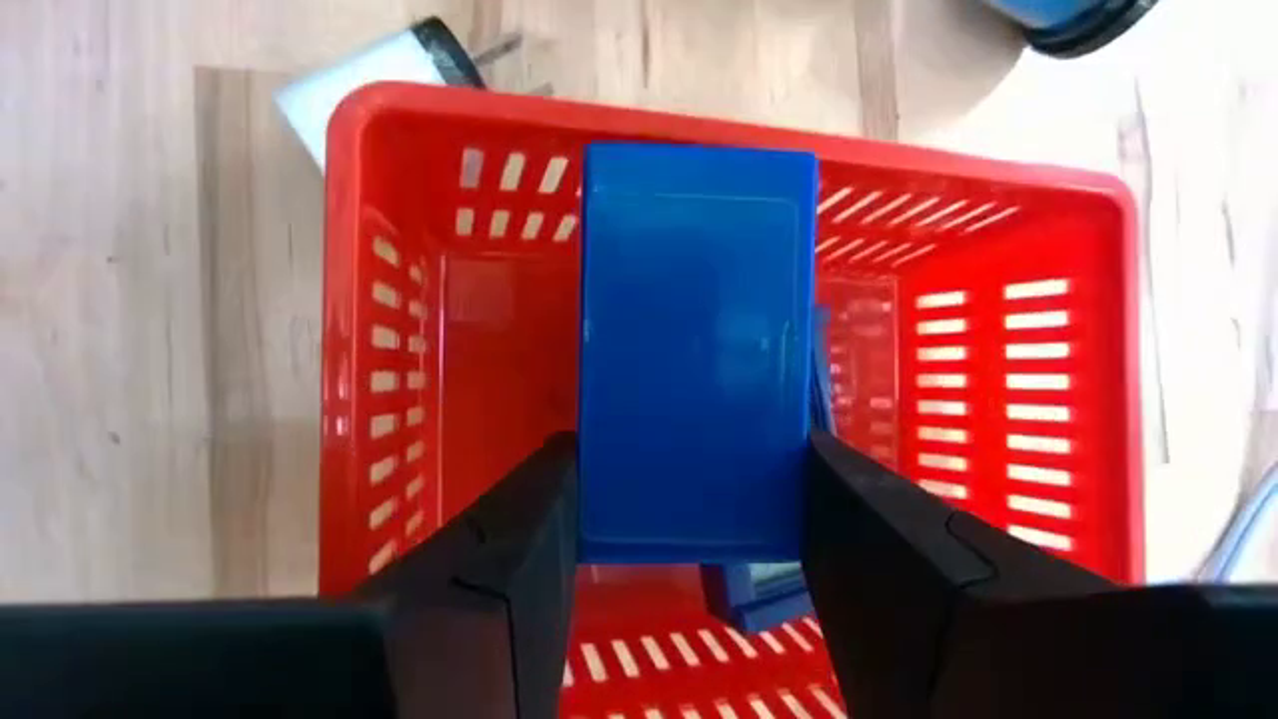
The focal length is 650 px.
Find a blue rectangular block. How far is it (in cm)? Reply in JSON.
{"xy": [695, 300], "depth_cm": 9.8}
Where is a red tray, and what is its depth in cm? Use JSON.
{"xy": [400, 300], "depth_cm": 11.3}
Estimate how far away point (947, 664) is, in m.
0.06
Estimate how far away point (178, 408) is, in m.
0.13
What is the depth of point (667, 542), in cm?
9.8
